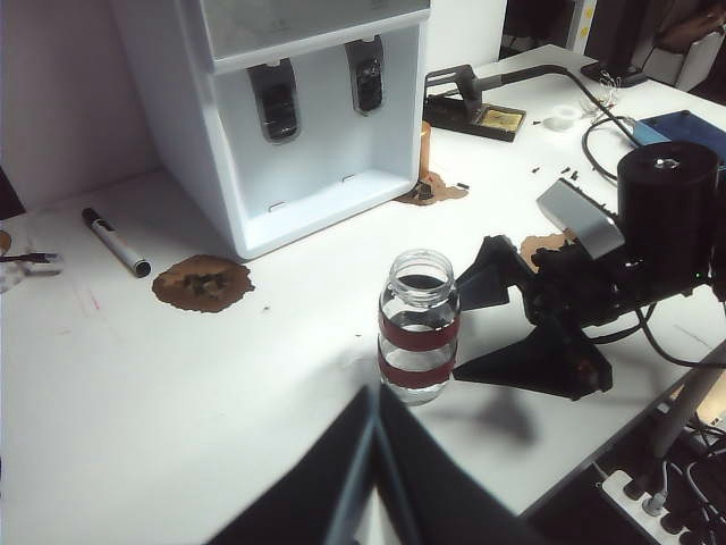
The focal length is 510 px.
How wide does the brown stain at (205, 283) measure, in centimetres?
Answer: 10.6 centimetres
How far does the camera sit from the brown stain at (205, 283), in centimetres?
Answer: 55.1 centimetres
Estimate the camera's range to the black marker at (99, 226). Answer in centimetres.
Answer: 61.2 centimetres
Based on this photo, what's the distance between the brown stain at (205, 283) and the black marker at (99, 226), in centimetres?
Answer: 17.0 centimetres
